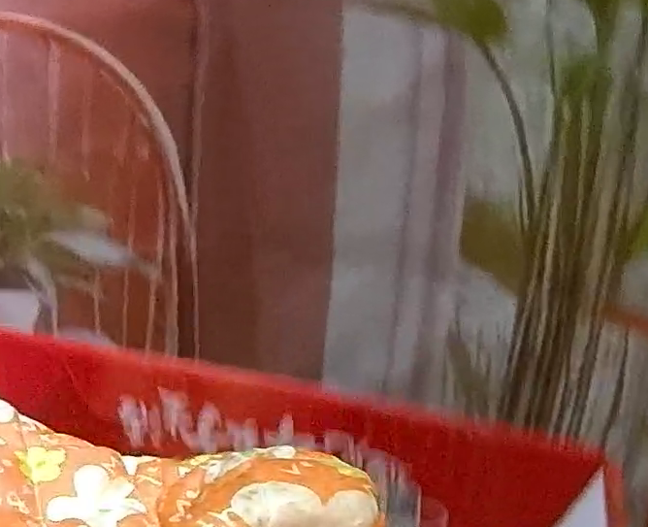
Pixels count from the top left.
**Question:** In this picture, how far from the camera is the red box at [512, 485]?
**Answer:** Roughly 271 millimetres.

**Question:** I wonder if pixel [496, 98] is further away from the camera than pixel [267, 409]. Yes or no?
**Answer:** yes

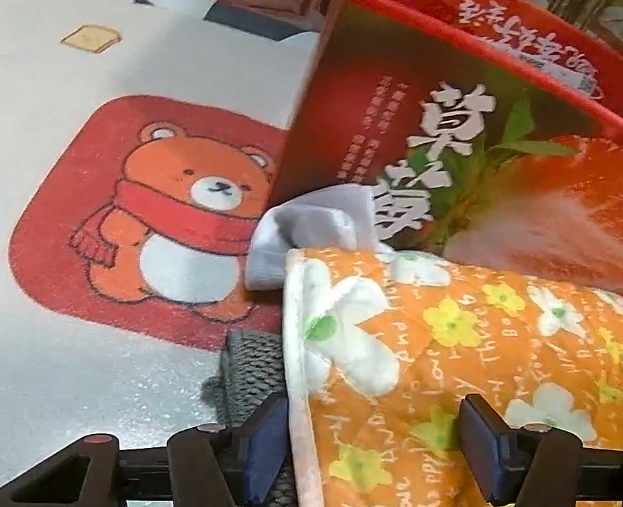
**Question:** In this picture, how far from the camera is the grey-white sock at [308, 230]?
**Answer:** Roughly 219 millimetres.

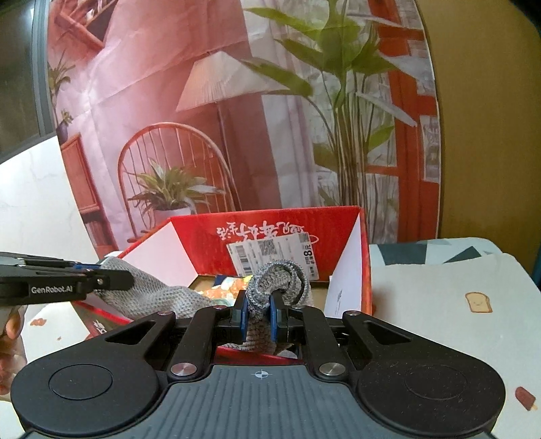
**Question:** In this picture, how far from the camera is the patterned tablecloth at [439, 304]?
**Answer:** Roughly 281 millimetres.

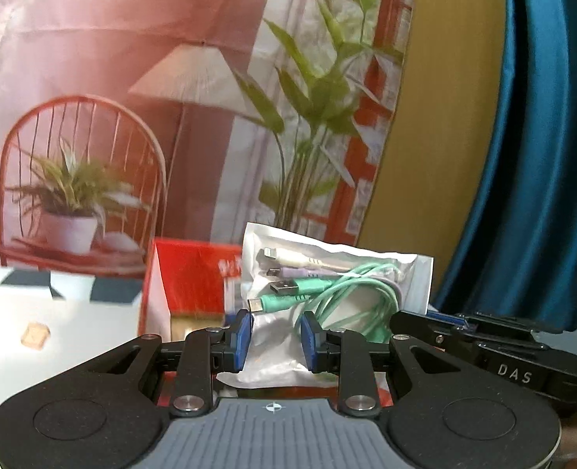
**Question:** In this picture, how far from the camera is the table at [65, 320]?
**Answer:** Roughly 305 millimetres.

